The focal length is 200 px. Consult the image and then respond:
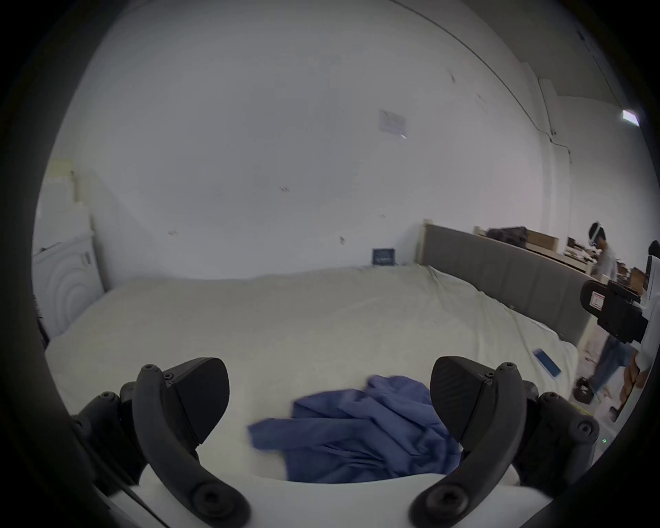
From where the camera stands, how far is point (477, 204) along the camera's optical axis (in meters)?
1.49

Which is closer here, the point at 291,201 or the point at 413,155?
the point at 291,201

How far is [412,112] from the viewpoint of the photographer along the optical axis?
1.02 m

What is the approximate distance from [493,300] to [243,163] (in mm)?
1402

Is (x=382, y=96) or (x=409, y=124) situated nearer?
(x=382, y=96)

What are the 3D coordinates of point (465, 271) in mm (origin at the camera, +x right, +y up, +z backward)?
(743, -35, -907)

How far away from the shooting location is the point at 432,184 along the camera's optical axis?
49.20 inches

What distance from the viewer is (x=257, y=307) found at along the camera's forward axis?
702 mm

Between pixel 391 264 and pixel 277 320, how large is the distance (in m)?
0.94

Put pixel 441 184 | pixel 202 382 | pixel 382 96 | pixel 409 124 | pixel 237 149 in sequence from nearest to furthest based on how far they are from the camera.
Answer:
pixel 202 382 → pixel 237 149 → pixel 382 96 → pixel 409 124 → pixel 441 184

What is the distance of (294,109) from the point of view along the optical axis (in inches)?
32.64

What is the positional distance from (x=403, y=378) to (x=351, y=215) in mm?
931

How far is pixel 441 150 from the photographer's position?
118.9 cm

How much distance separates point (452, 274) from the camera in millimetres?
1004

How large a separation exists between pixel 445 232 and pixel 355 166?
0.68 metres

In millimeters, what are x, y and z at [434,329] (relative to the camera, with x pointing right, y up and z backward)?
(363, -227, -596)

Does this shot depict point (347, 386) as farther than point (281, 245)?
No

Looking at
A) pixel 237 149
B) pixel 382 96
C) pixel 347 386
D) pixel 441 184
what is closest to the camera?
pixel 347 386

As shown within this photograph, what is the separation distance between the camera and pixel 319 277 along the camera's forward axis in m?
1.01

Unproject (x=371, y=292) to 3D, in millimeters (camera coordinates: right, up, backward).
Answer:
(182, -125, -860)

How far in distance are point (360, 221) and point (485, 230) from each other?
5.074 feet

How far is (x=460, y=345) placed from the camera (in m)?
0.51

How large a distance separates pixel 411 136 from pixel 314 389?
1485 mm
